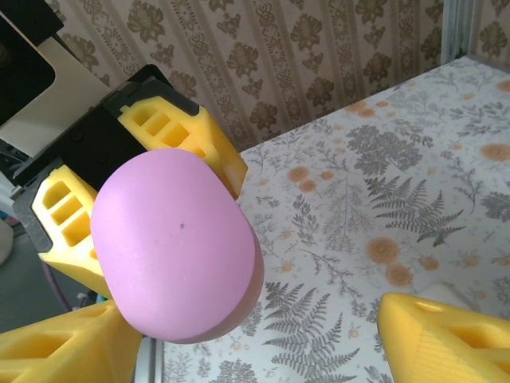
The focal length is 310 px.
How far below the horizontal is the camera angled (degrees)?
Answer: around 40°
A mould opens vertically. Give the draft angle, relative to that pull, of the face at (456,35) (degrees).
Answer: around 3°
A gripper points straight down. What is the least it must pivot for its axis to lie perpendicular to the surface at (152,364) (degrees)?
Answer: around 2°
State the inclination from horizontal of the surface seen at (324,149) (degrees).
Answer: around 0°
